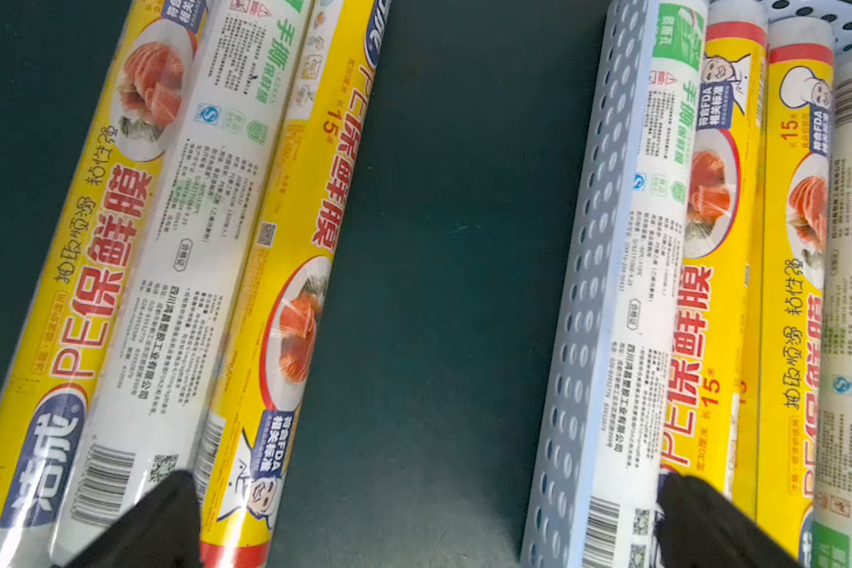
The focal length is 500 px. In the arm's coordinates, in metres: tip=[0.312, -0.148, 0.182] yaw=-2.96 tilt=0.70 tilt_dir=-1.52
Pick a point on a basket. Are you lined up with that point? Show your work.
Basket: at (580, 251)
Spot straight below the gripper: (403, 402)
Error right in the picture ≈ 0.088 m
Error up in the picture ≈ 0.071 m
Picture right, in the arm's axes = (cos(yaw), sin(yaw)) = (cos(-2.96), sin(-2.96)) = (-0.984, -0.181)
Picture up, in the arm's axes = (-sin(yaw), cos(yaw)) = (0.181, -0.984)
Move = error right * picture right + error up * picture up = 0.088 * (-0.984, -0.181) + 0.071 * (0.181, -0.984) = (-0.074, -0.086) m
Goal = tip + move = (0.312, -0.148) + (-0.074, -0.086) = (0.238, -0.234) m
Length of the move = sqrt((-0.074)^2 + (-0.086)^2) = 0.113 m
Lined up (within 0.02 m)? 0.113 >= 0.02, so no
